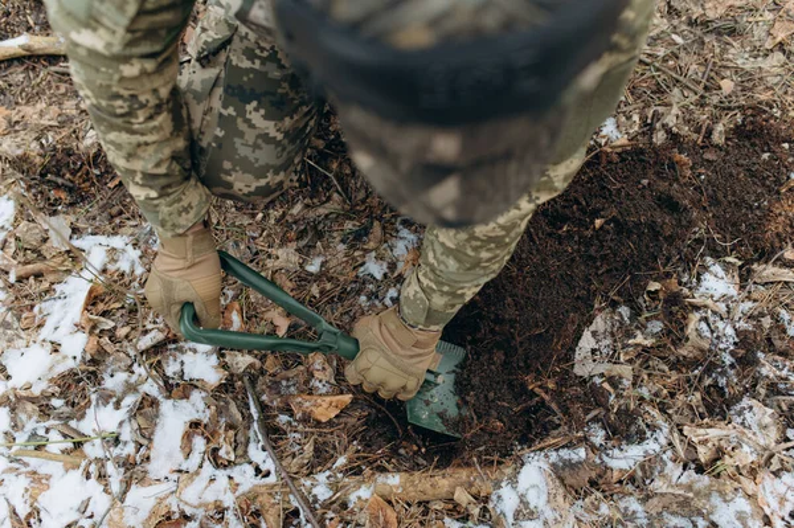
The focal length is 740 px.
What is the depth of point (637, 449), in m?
0.963
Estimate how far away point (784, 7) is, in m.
1.289
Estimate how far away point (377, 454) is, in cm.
98.2
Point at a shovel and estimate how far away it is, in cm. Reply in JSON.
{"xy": [331, 342], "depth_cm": 93.2}
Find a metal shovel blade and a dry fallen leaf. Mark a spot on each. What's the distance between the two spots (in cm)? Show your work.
Metal shovel blade: pixel (440, 395), depth ≈ 100.7 cm
Dry fallen leaf: pixel (319, 405), depth ≈ 100.0 cm
Gap across the image ≈ 16.4 cm
Depth gap = 100.7 - 100.0 = 0.7 cm
Total distance = √(gap across the image² + depth gap²) = √(16.4² + 0.7²) = 16.4 cm
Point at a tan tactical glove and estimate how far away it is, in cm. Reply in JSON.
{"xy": [187, 278], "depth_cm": 90.2}
